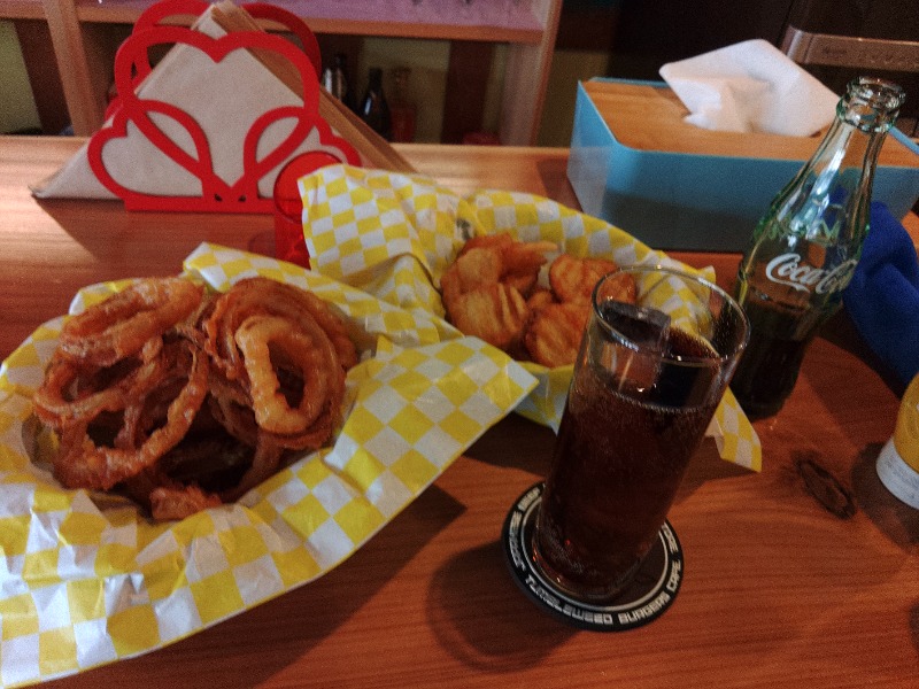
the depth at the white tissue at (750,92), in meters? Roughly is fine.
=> approximately 0.67 m
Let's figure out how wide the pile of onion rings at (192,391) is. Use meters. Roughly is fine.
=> approximately 0.14 m
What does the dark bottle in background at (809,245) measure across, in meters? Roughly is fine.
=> approximately 0.05 m
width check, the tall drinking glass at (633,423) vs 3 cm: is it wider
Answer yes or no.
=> yes
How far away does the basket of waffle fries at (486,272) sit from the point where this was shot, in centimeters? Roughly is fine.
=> approximately 51 cm
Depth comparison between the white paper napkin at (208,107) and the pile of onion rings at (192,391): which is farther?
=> the white paper napkin
